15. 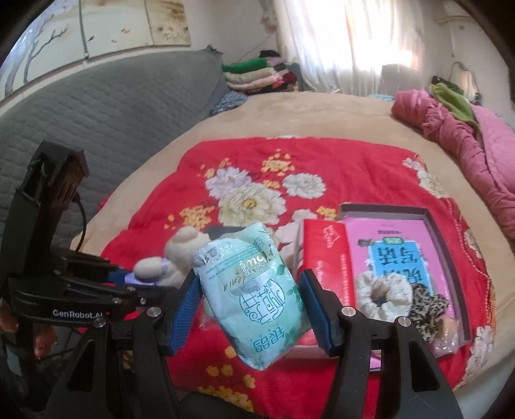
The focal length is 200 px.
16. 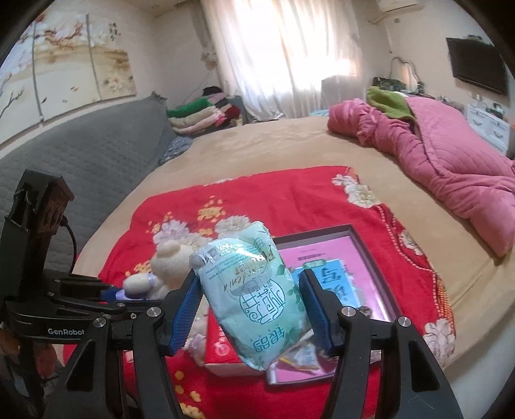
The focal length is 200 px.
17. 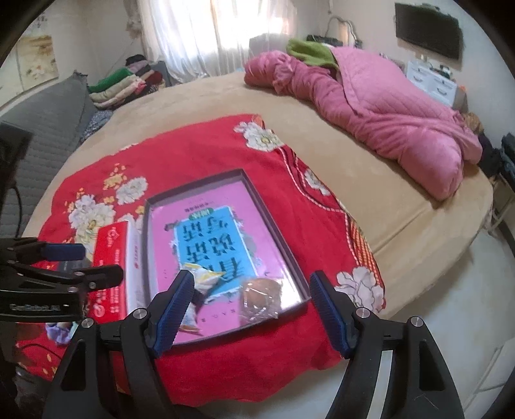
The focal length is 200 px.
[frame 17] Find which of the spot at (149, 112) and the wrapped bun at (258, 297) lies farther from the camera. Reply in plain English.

Depth comparison of the spot at (149, 112) and the wrapped bun at (258, 297): the farther is the spot at (149, 112).

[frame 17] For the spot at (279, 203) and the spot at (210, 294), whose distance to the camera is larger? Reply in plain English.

Looking at the spot at (279, 203) and the spot at (210, 294), the one further back is the spot at (279, 203).

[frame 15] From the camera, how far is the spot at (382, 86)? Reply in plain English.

The range from the camera to the spot at (382, 86) is 1842 mm.

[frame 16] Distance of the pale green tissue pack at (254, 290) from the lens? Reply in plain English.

The pale green tissue pack at (254, 290) lies at roughly 99 mm from the camera.

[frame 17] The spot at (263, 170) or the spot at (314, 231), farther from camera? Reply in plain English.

Of the spot at (263, 170) and the spot at (314, 231), the more distant from the viewpoint is the spot at (263, 170).

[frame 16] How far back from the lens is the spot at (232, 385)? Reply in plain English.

Along the camera's viewing axis, the spot at (232, 385) is 232 mm out.

